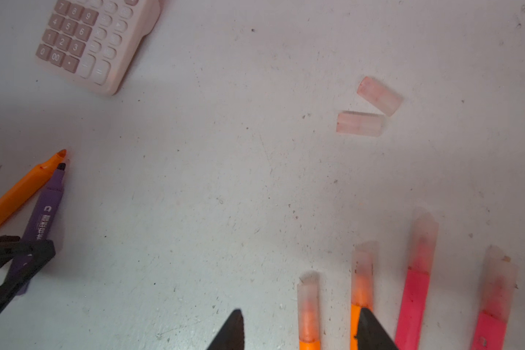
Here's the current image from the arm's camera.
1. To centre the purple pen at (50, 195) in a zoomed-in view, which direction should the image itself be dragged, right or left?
Right
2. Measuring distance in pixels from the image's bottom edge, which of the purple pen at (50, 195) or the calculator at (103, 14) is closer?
The purple pen
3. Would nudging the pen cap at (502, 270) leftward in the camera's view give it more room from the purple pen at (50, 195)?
No
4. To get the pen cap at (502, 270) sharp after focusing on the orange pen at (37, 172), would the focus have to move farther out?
No
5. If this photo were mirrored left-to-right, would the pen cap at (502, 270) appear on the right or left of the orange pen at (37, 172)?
Left
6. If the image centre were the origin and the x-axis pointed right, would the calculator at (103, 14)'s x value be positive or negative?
Negative
